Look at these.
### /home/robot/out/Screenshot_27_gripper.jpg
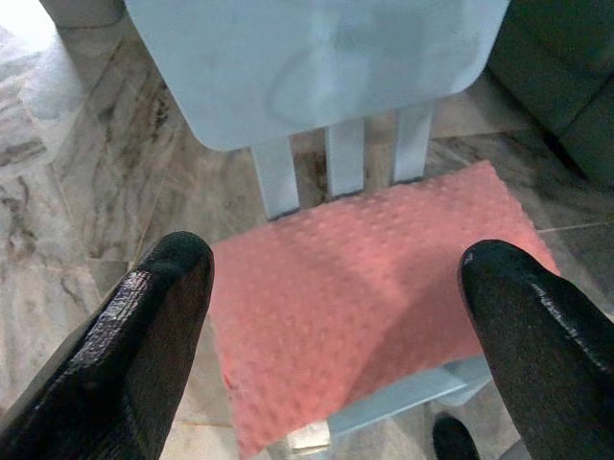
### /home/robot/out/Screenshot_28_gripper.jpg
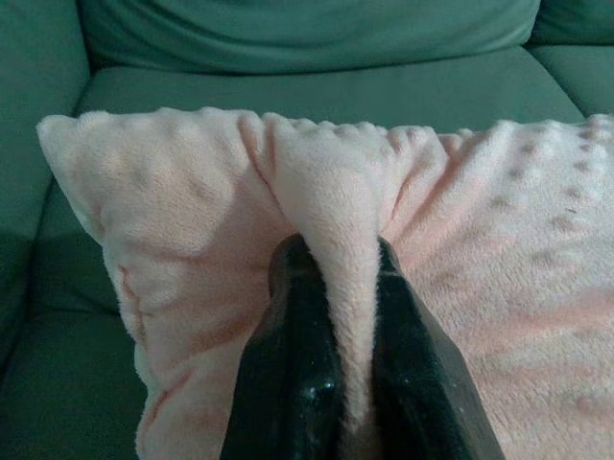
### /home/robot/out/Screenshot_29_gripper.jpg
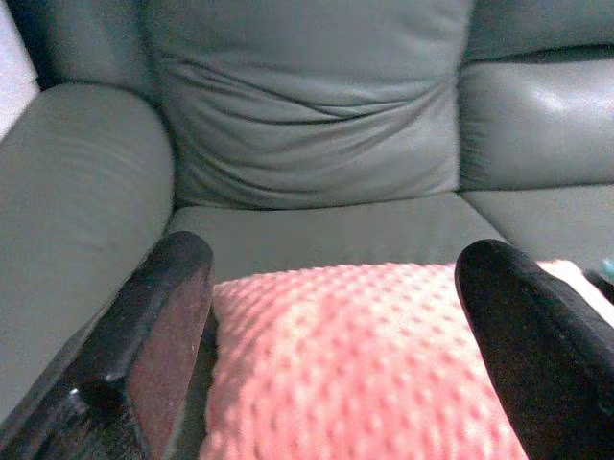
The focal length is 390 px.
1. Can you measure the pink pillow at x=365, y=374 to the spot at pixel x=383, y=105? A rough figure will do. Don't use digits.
four hundred sixty-two millimetres
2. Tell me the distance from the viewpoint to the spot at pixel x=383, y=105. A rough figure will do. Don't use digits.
six hundred thirty-two millimetres
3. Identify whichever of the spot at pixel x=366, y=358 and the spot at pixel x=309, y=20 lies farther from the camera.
the spot at pixel x=309, y=20
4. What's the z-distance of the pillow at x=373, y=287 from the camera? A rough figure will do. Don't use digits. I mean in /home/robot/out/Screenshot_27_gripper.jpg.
four hundred twenty-two millimetres
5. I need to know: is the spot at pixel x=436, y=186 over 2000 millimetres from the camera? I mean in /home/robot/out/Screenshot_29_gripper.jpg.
no
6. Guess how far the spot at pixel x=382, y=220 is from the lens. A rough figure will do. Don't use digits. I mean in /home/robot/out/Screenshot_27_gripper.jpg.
four hundred sixty-one millimetres
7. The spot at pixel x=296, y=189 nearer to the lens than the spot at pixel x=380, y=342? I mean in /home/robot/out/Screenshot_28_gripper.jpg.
no
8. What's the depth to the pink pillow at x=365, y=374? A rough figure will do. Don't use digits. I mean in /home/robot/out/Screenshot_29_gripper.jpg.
three hundred three millimetres
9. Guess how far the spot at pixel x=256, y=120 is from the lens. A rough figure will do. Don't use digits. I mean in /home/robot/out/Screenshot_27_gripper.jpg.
three hundred ninety-four millimetres
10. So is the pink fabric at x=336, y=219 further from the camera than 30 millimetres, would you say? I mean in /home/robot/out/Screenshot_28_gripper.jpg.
yes
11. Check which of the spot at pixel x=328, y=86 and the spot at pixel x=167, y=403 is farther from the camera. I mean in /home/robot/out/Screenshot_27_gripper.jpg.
the spot at pixel x=328, y=86
